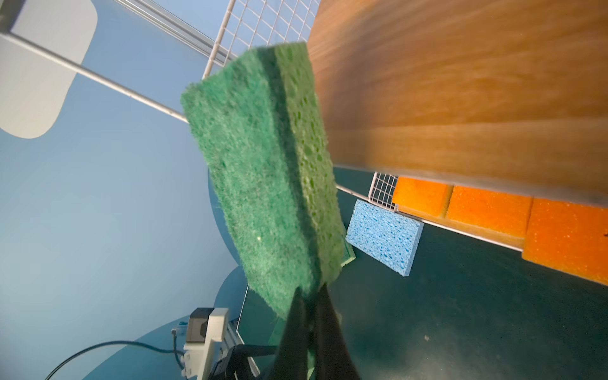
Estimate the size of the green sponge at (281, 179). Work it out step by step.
Physical size ≈ 7.7 cm
Edges: (237, 58), (320, 285)
Size in pixels = √((320 - 237)² + (285 - 58)²) = 242 px
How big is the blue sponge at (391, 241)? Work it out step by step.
Physical size ≈ 11.7 cm
Edges: (349, 226), (415, 250)
Size in pixels = √((415 - 349)² + (250 - 226)²) = 70 px
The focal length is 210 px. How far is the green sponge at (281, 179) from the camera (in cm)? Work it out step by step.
Distance = focal length × physical size / size in pixels = 210 × 7.7 / 242 = 6.7 cm
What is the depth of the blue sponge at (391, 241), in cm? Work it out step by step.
Distance = focal length × physical size / size in pixels = 210 × 11.7 / 70 = 35.1 cm
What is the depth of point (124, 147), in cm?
52.2
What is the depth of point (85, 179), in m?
0.485
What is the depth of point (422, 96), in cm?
9.0
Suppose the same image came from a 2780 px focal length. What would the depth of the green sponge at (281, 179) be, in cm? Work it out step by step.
Distance = focal length × physical size / size in pixels = 2780 × 7.7 / 242 = 88.5 cm
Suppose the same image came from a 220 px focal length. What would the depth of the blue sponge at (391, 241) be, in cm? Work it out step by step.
Distance = focal length × physical size / size in pixels = 220 × 11.7 / 70 = 36.8 cm
